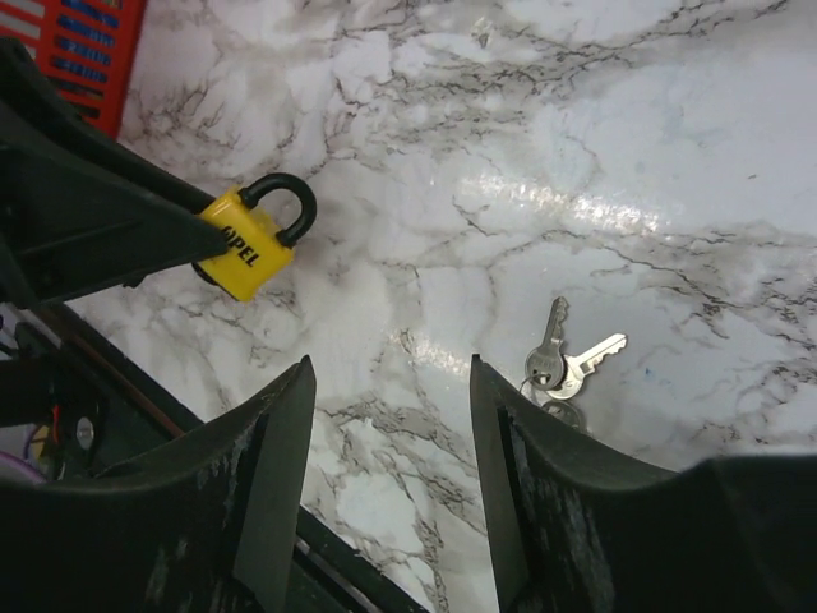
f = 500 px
(1) Compared with the left side of the image, does the right side show more or less of the key at [582, 364]?
Solution: more
(2) If each half of the frame held a separate inventory, which half's inventory, right or left, would be missing the key at [582, 364]?
Solution: left
